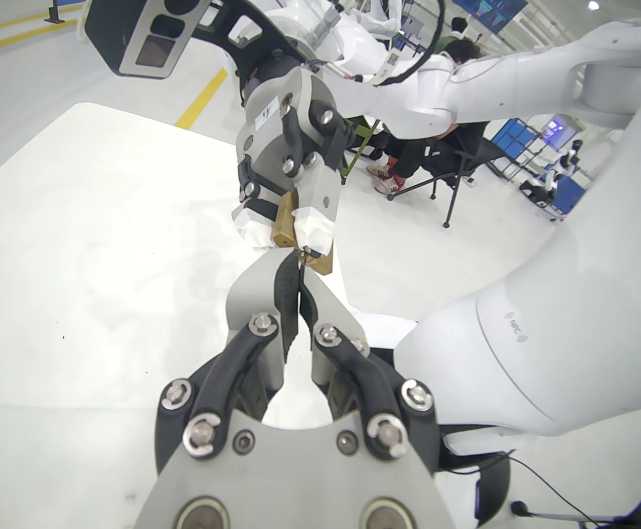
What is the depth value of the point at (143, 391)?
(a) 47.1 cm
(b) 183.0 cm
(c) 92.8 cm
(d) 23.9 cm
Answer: (d) 23.9 cm
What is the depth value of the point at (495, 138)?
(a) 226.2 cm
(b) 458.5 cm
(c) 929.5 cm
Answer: (b) 458.5 cm
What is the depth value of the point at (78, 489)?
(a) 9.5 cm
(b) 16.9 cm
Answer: (b) 16.9 cm
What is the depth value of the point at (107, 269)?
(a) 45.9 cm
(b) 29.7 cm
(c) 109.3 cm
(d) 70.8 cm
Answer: (b) 29.7 cm
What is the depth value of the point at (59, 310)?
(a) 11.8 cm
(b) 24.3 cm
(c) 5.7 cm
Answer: (b) 24.3 cm
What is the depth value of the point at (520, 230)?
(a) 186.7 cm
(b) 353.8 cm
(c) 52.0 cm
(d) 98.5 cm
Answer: (b) 353.8 cm
